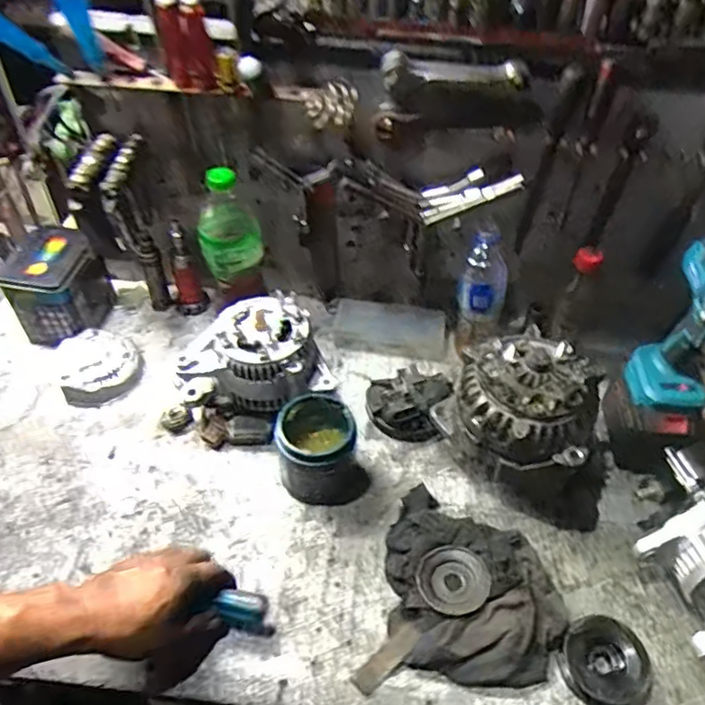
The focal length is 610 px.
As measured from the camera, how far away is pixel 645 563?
26.83 inches

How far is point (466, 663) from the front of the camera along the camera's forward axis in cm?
59.8

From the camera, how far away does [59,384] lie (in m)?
0.83

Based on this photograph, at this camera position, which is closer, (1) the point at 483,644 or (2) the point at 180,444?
(1) the point at 483,644

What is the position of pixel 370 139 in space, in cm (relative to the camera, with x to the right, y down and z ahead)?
(2.3, -26.1, 74.9)

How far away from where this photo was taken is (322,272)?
2.985 feet

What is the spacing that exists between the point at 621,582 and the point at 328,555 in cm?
32.6

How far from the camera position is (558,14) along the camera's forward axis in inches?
25.75

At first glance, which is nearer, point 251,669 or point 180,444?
point 251,669

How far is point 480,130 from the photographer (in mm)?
740

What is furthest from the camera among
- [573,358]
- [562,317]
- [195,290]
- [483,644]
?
[195,290]

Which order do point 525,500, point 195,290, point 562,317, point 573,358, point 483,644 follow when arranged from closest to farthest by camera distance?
point 483,644 → point 573,358 → point 525,500 → point 562,317 → point 195,290

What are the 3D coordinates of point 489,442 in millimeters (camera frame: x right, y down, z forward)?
(149, 98, 668)

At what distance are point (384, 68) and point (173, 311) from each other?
0.47m

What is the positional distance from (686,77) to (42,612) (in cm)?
81.2

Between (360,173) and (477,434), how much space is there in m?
0.34

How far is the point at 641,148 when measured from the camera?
0.72 meters

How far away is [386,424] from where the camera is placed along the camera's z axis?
802 millimetres

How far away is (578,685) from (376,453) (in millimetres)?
331

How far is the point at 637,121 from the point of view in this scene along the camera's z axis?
2.303ft

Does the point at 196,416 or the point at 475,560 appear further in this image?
the point at 196,416

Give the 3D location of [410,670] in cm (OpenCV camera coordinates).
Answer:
(5.7, 31.4, 60.6)

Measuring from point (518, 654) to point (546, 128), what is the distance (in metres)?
0.58
